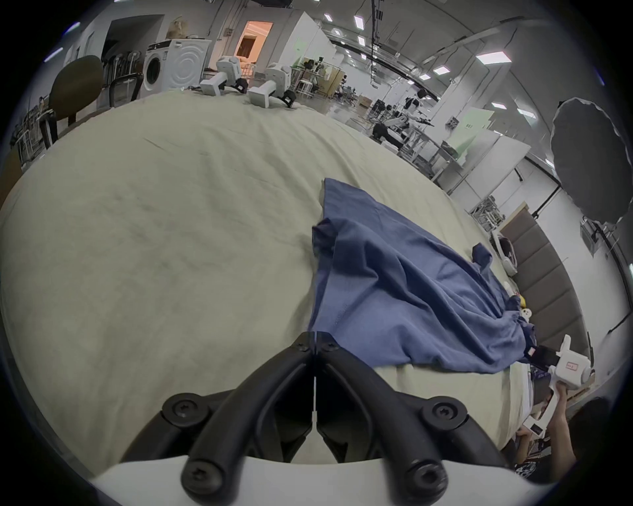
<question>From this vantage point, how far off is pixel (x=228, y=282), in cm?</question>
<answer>About 14 cm from the camera.</answer>
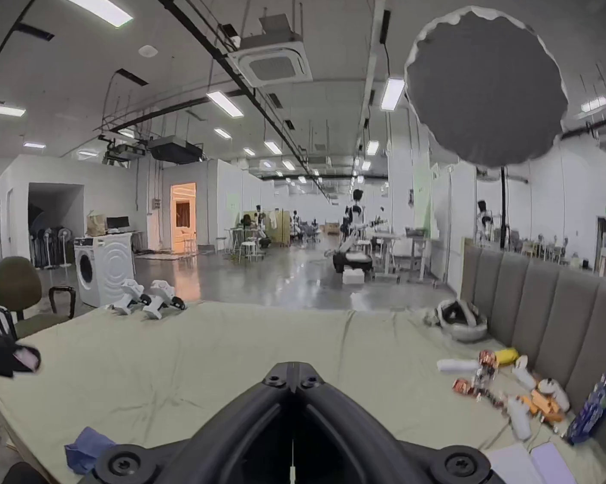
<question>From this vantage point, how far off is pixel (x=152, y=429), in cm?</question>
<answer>About 35 cm from the camera.</answer>
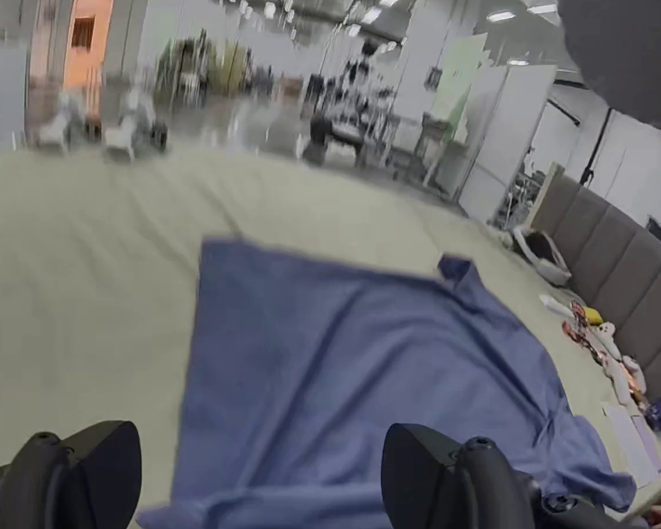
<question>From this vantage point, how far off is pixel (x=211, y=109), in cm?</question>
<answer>About 464 cm from the camera.</answer>
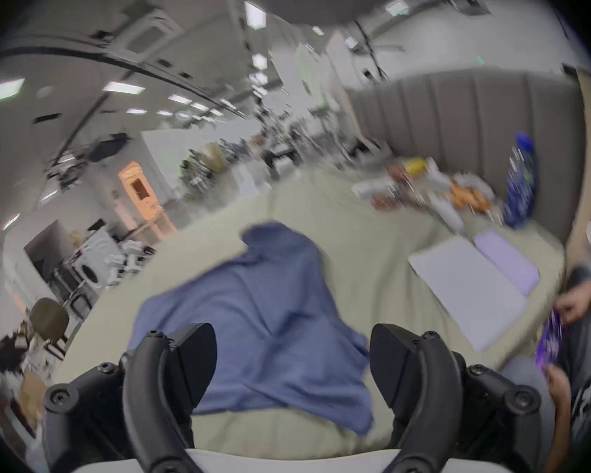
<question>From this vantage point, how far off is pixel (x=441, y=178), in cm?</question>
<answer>About 50 cm from the camera.</answer>
